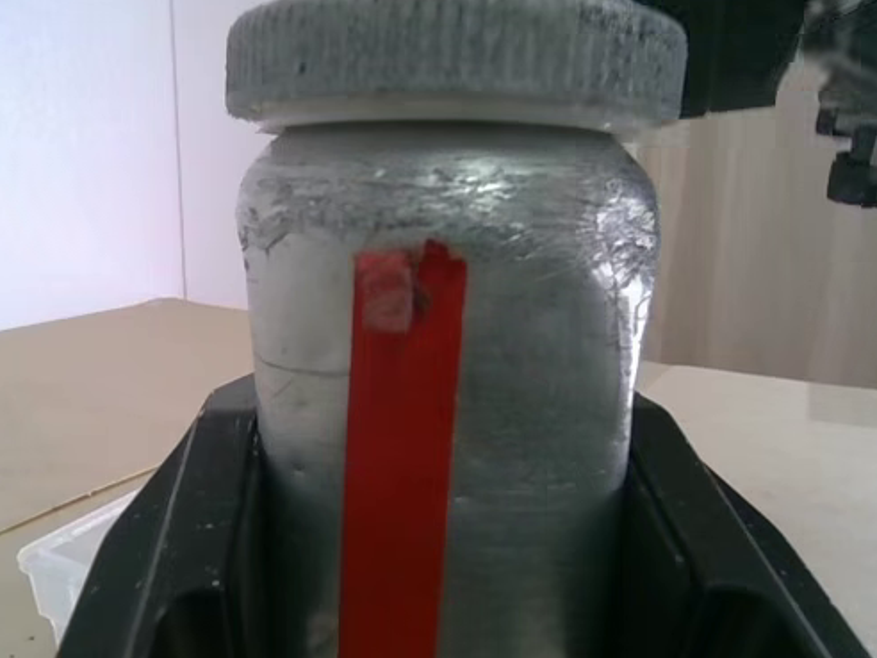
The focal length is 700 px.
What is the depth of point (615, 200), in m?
0.063
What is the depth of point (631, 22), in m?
0.060
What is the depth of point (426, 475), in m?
0.063
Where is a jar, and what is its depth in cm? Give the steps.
Position in the image: (446, 509)
Edge pixels: (255, 374), (633, 374)
Size in the image = 633 - 255 = 378 px
Actual size ~ 3.6 cm
Distance from the camera = focal length * actual size / size in the image = 700 * 3.6 / 378 = 6.7 cm
